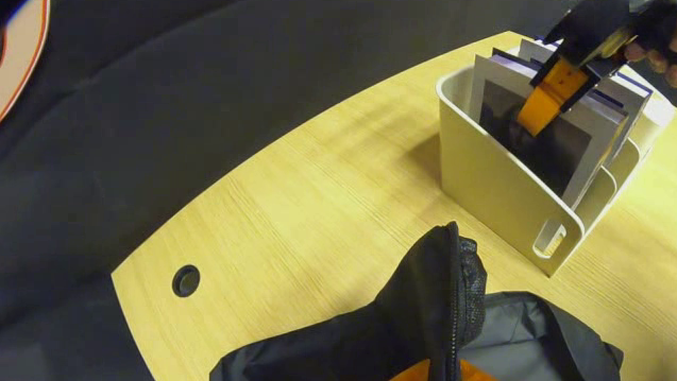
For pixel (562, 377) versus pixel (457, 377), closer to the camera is pixel (457, 377).
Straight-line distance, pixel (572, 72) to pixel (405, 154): 36.8 cm.
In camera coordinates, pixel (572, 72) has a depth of 20.0 cm.
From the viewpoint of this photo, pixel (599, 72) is 18.1 cm away.
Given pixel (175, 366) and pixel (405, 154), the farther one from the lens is pixel (405, 154).
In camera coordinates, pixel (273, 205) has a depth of 55.7 cm.
